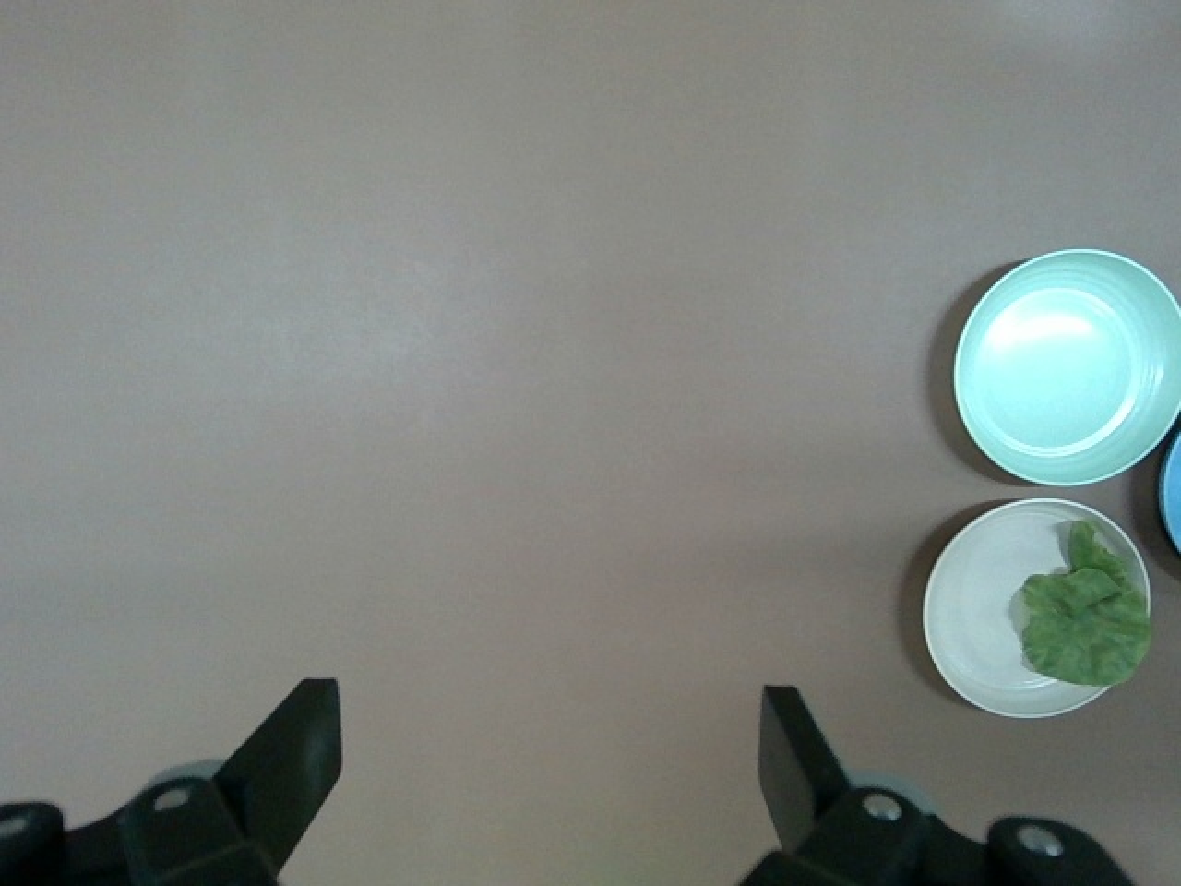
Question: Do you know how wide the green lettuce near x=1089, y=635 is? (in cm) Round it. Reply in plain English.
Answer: Width-wise, the green lettuce near x=1089, y=635 comes in at 11 centimeters.

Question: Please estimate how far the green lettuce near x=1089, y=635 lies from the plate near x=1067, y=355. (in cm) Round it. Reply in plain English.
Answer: A string stretched from the green lettuce near x=1089, y=635 to the plate near x=1067, y=355 would measure 25 centimeters.

